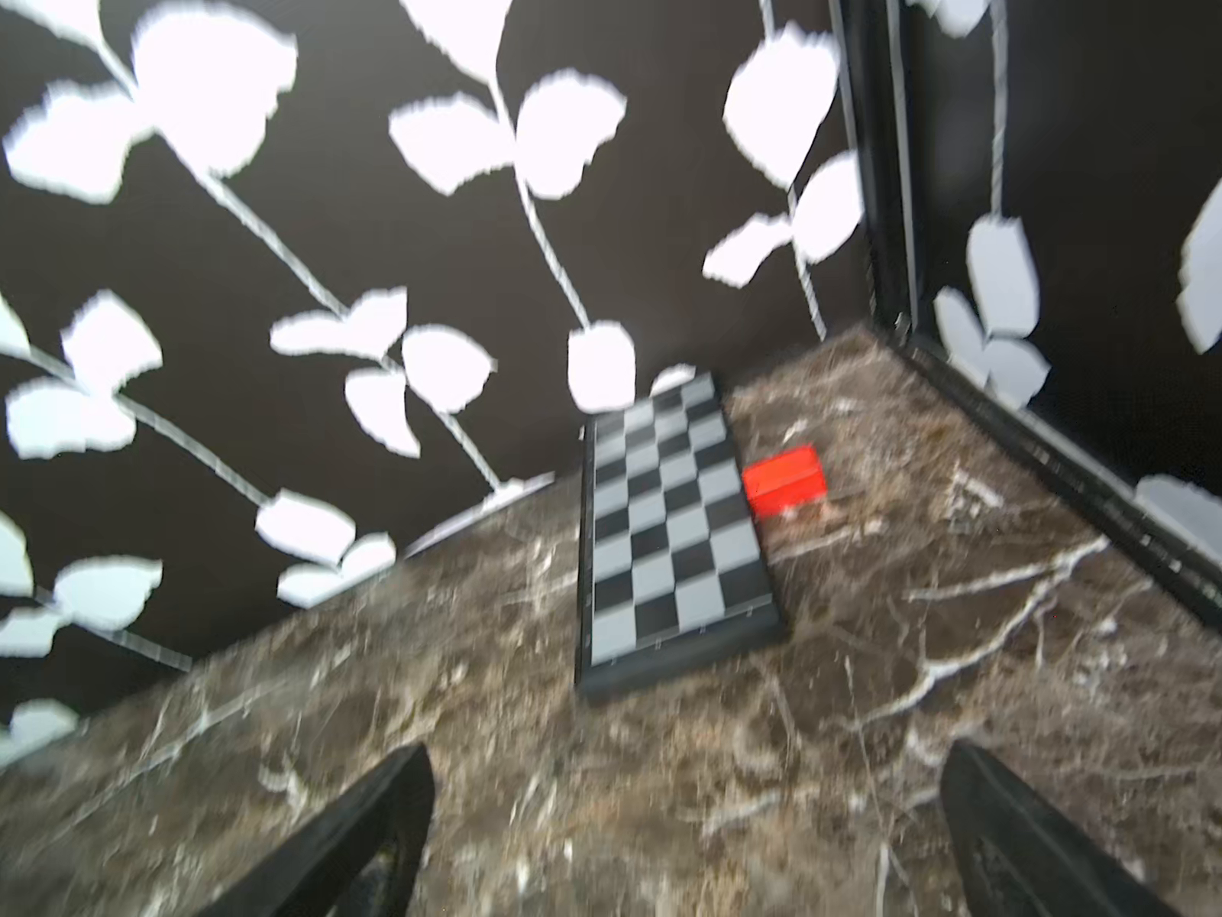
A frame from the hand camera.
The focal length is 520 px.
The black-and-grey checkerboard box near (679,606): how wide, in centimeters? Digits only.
14
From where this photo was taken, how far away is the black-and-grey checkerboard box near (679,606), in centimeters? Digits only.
35
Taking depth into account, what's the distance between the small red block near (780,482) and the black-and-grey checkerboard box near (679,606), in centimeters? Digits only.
12
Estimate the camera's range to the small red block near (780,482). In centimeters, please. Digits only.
39
